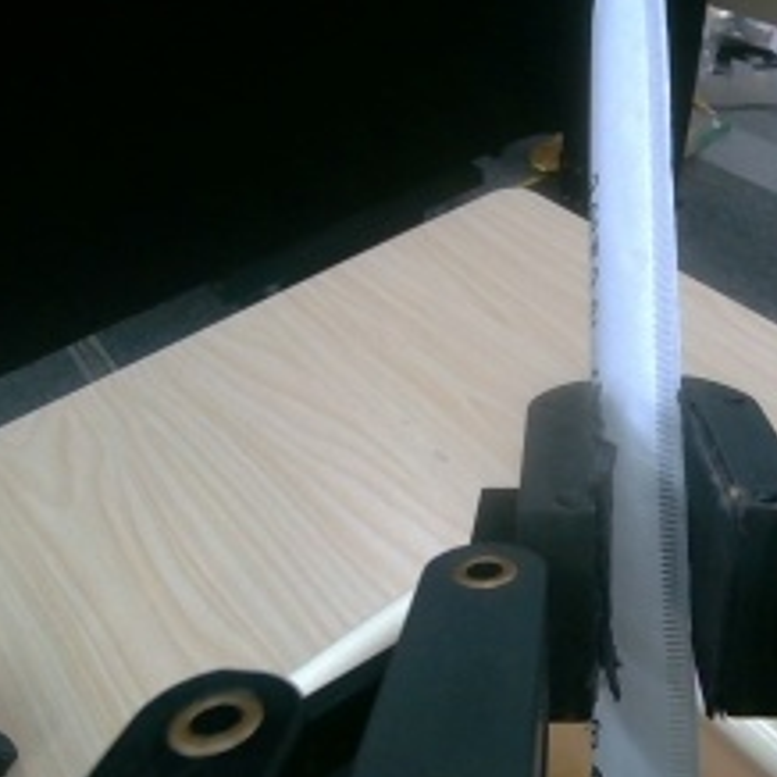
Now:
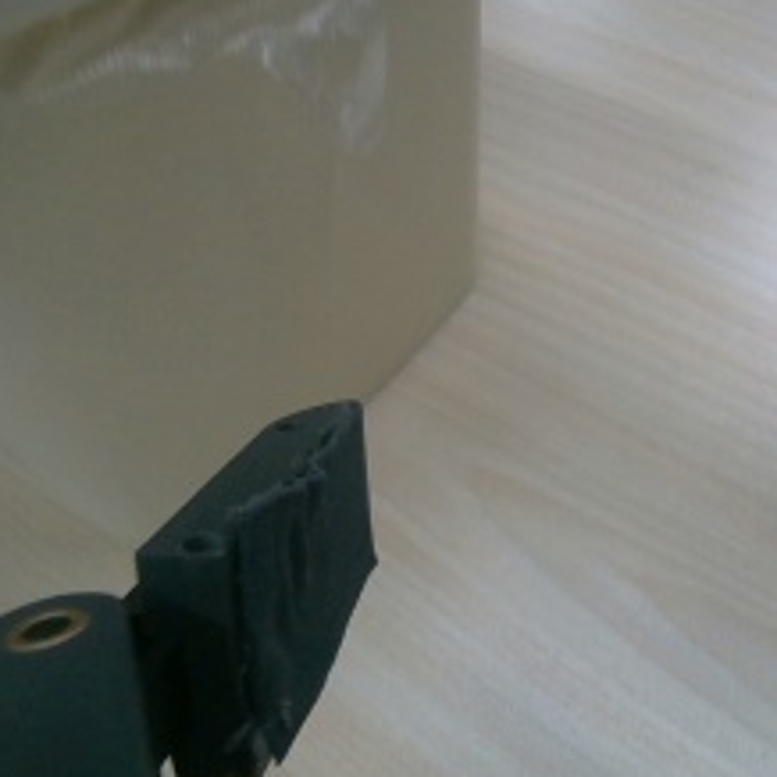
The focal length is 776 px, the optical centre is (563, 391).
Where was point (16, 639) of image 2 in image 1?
on the gripper
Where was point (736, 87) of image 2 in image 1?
out of view
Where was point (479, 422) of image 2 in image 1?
out of view
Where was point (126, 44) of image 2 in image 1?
out of view
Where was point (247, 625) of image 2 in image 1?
on the gripper
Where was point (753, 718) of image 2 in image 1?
out of view
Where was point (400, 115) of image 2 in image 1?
out of view
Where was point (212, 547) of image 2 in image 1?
on the gripper
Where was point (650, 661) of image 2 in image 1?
out of view
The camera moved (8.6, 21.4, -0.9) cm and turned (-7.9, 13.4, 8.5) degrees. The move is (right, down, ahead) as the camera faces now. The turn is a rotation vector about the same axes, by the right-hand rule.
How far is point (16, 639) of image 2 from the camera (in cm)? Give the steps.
Match in image 1: it moves with the camera, so can't triangulate
Estimated depth ≈ 6.0 cm
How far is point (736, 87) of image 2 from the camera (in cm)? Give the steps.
Match in image 1: out of view, so can't triangulate
Estimated depth ≈ 33.7 cm
